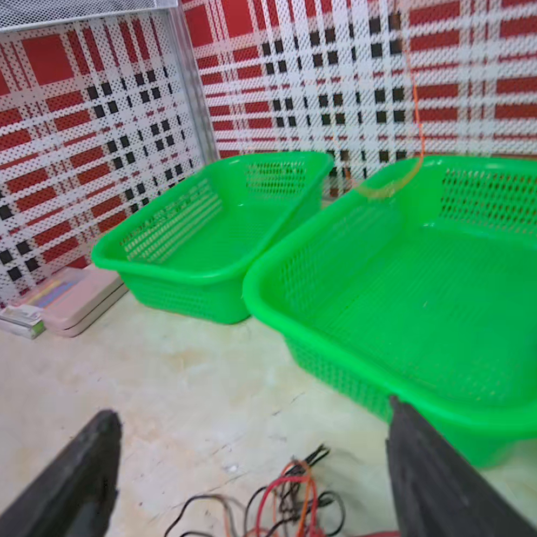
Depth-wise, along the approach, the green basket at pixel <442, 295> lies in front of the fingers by 280 mm.
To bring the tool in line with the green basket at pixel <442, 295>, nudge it right.
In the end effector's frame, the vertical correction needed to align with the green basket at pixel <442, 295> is 159 mm down.
